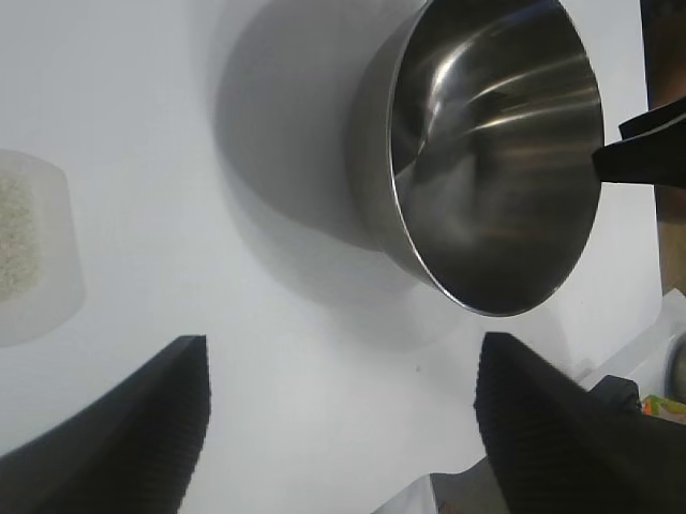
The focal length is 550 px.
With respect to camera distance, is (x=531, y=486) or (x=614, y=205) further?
(x=614, y=205)

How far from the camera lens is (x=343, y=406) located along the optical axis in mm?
405

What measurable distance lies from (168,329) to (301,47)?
19.6 centimetres

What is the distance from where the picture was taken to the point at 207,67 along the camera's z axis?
1.059ft

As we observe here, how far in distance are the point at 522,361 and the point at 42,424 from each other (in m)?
0.27

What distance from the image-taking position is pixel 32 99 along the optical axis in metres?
0.28

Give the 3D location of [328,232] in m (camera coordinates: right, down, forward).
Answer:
(-0.015, -0.007, 0.385)

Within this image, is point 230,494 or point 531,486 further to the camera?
point 230,494

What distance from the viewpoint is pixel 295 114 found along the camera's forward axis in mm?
362

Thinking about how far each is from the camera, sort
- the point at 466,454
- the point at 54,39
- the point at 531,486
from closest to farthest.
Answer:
the point at 531,486 < the point at 54,39 < the point at 466,454

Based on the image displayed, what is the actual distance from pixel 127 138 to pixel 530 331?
40.9cm

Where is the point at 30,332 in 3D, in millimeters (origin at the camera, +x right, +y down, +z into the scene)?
(-162, 45, 283)

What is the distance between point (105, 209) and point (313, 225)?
0.435ft

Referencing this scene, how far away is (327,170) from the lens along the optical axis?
38.2 centimetres

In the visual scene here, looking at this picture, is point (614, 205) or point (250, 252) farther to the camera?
point (614, 205)

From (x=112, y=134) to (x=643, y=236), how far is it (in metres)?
0.61

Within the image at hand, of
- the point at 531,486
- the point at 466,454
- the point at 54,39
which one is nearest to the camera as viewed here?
the point at 531,486

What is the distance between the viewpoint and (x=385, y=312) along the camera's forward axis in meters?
0.42

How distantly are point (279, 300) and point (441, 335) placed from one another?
165 millimetres

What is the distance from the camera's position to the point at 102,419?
0.08m

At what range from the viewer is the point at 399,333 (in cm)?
43.5

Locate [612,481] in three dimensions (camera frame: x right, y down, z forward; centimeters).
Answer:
(3.2, 2.9, 6.8)

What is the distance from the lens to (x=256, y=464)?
0.36m
